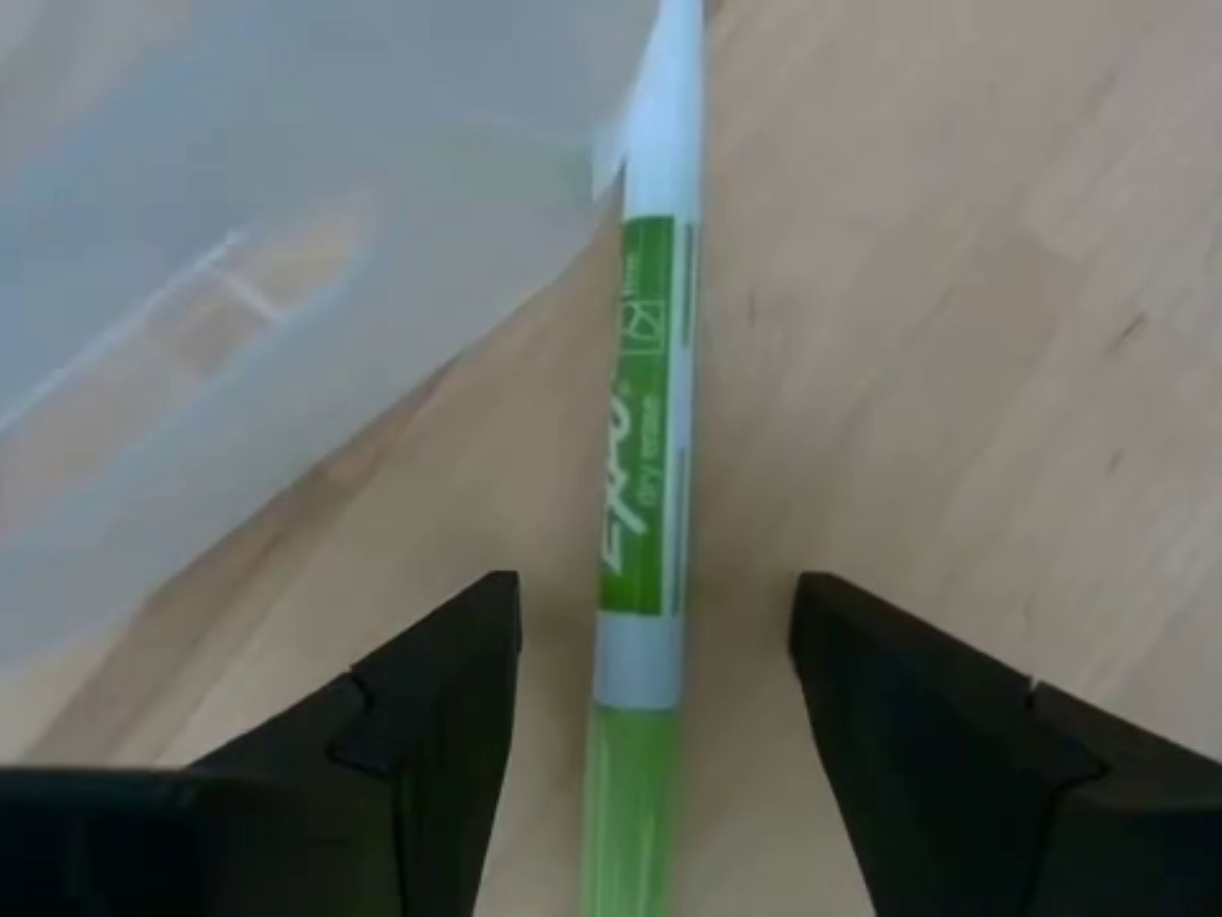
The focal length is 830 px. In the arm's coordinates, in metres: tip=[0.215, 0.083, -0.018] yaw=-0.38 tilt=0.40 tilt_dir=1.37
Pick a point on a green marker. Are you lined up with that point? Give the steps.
Green marker: pixel (642, 513)
Going straight down, the gripper lands at: (635, 610)
Offset right in the image ≈ 0.001 m
Offset up in the image ≈ 0.013 m
Image right, in the arm's axes = (cos(yaw), sin(yaw)) = (cos(-0.38), sin(-0.38)) = (0.929, -0.371)
Image up, in the arm's axes = (-sin(yaw), cos(yaw)) = (0.371, 0.929)
Move = offset right × image right + offset up × image up = 0.001 × (0.929, -0.371) + 0.013 × (0.371, 0.929) = (0.006, 0.012) m
New position = tip + move = (0.215, 0.083) + (0.006, 0.012) = (0.221, 0.095) m
Distance to move = √(0.006² + 0.012²) = 0.013 m
Lined up (within 0.02 m)? 0.013 < 0.02, so yes
